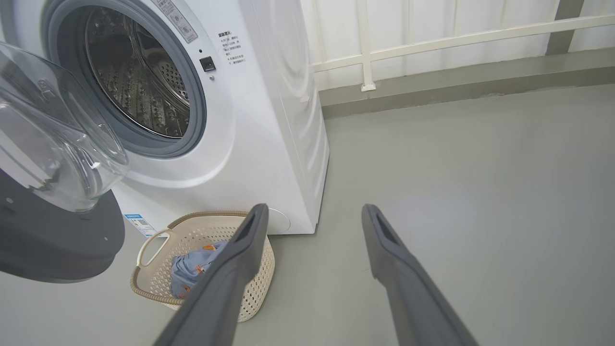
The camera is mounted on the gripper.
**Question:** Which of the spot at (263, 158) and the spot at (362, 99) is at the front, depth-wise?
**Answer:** spot at (263, 158)

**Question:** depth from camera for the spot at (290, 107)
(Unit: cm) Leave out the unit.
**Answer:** 49.1

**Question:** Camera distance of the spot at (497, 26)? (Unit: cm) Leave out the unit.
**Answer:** 95.5

